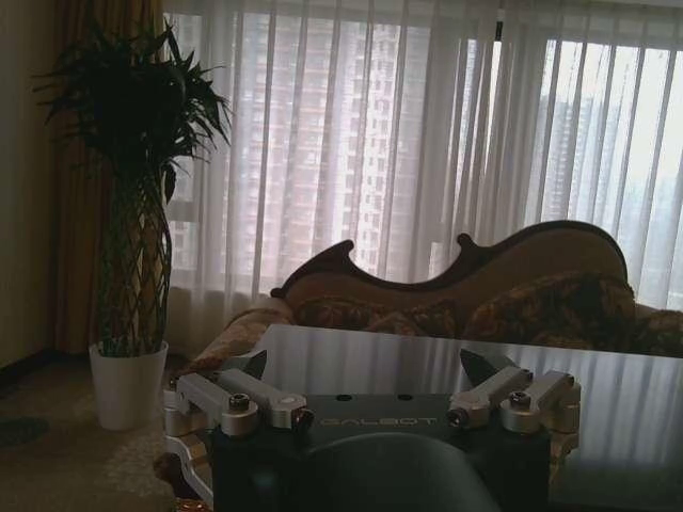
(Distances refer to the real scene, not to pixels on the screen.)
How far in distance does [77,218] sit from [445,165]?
83.70 inches

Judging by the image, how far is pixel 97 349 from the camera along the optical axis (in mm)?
1807

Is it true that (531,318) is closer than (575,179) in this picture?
Yes

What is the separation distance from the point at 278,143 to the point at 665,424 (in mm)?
2316

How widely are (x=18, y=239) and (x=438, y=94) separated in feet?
7.934

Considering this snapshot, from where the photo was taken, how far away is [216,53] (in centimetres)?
245.1

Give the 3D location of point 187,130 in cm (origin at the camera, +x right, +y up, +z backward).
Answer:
(-70.9, 59.9, -193.4)

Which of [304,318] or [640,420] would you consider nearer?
[640,420]

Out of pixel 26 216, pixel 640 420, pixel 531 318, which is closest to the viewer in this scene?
pixel 640 420

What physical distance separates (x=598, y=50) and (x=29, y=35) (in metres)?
3.118

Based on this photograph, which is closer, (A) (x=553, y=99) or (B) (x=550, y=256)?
(B) (x=550, y=256)

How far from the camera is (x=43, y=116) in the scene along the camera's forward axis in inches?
85.66

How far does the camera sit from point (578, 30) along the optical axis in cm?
246.1

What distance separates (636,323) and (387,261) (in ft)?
4.239

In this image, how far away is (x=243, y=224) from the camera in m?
2.531

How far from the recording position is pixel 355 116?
2.475 meters

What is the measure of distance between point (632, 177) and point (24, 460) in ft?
11.033

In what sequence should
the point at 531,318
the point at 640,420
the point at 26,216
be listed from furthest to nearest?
the point at 26,216
the point at 531,318
the point at 640,420

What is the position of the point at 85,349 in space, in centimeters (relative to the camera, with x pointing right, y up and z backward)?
(-147.4, -51.4, -241.5)

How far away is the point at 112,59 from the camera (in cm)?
163.9

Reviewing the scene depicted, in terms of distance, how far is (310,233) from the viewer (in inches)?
99.93

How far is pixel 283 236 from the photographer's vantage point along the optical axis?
2.539m

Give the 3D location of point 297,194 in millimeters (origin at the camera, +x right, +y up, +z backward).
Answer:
(-263, 394, -2515)
